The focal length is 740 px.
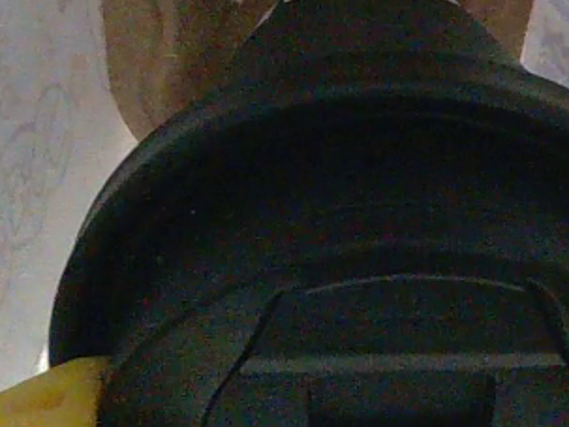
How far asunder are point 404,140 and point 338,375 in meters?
0.025

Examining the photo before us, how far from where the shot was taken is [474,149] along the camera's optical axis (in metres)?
0.078

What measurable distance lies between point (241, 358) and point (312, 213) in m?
0.015

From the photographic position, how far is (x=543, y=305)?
0.227ft

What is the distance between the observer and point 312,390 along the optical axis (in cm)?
7.6

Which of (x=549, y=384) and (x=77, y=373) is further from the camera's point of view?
(x=77, y=373)

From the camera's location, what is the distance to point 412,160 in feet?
0.249

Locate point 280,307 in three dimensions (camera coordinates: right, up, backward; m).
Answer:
(0.000, -0.009, -0.071)

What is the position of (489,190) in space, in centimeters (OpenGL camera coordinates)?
(2.1, 0.2, -7.3)

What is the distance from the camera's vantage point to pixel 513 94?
0.250ft

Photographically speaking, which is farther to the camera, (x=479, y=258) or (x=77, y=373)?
(x=77, y=373)

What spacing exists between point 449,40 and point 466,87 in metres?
0.032

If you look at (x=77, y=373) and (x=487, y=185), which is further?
(x=77, y=373)

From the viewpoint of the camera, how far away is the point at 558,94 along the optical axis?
78mm

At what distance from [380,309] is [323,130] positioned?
0.069 feet

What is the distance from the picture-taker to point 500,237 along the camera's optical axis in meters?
0.069

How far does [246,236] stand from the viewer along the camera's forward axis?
75mm

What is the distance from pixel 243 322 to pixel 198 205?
0.055 feet

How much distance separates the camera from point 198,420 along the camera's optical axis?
7.8 centimetres

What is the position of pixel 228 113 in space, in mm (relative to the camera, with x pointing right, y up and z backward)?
(-6, 11, -79)

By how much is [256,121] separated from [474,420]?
0.039m
